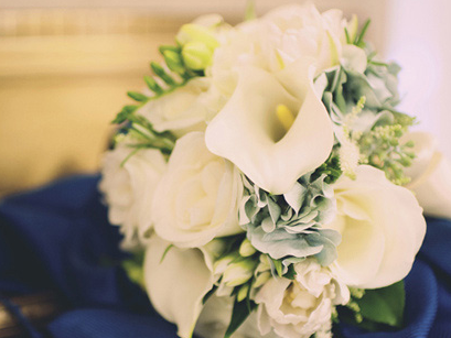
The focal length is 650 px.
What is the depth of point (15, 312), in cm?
51.9
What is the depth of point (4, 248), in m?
0.598
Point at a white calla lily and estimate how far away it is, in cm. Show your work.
Position in the image: (268, 132)
Opposite edges: (224, 106), (324, 160)
Size in pixels = sqrt((324 - 224)^2 + (160 - 106)^2) = 114 px
Real size: about 7.2 cm
Depth = focal length * real size / size in pixels = 650 * 7.2 / 114 = 41.1 cm
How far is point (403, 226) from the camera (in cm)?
41.6
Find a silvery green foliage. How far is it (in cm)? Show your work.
Position in the image: (292, 220)
Opposite edges: (244, 209), (340, 235)
Size in pixels = sqrt((340 - 244)^2 + (235 - 209)^2) = 99 px
Real size: about 6.3 cm
Depth = focal length * real size / size in pixels = 650 * 6.3 / 99 = 41.4 cm
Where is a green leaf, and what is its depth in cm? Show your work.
Position in the image: (384, 304)
Opposite edges: (360, 311), (404, 300)
Size in pixels = sqrt((404 - 360)^2 + (311 - 300)^2) = 45 px
Real size: about 3.2 cm
Depth = focal length * real size / size in pixels = 650 * 3.2 / 45 = 46.2 cm
